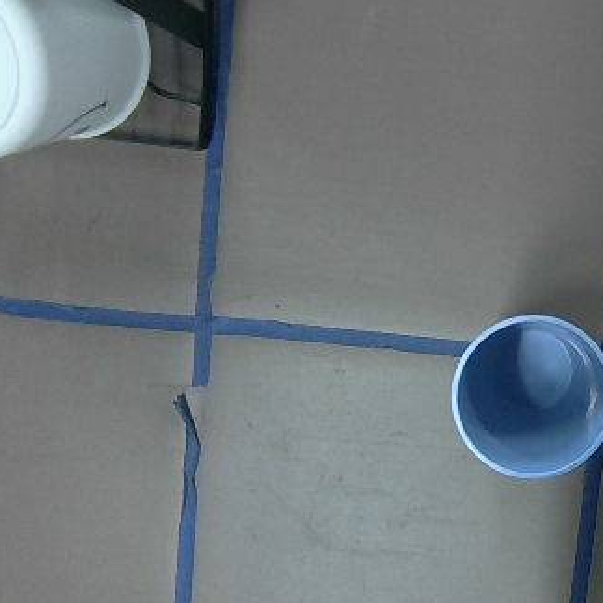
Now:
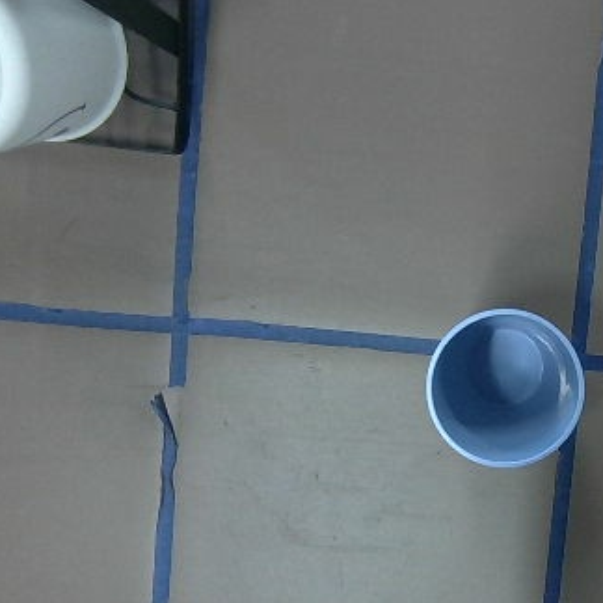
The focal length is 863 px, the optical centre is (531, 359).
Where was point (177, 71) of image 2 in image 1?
[202, 64]
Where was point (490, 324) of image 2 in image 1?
[519, 328]
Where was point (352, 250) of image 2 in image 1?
[378, 248]
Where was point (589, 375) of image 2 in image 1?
out of view
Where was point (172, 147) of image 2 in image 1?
[196, 143]
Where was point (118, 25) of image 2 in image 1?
[140, 18]
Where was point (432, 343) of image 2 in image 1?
[460, 346]
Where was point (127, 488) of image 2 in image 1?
[150, 488]
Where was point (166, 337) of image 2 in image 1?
[189, 337]
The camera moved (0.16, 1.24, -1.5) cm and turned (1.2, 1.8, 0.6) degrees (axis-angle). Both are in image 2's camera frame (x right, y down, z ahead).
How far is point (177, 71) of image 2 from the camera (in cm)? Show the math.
Same point in image 1: (202, 64)
Lens distortion: small
Without the rotation = (202, 64) rotated by (-1.2, -1.8, -0.6) degrees = (170, 84)
Parallax in y = 84 - 71 = 13 px
Pixels from centre = 84 - 359 = -275 px
Depth = (focal length * move down - pixels from centre * move ahead) / parallax = (863 * 1.24 - (-275) * (-1.5)) / 13 = (1070.12 - 412.5) / 13 = 657.62 / 13 = 50.6 cm
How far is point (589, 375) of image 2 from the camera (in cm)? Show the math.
Same point in image 1: out of view, so can't triangulate
Estimated depth ≈ 53.5 cm
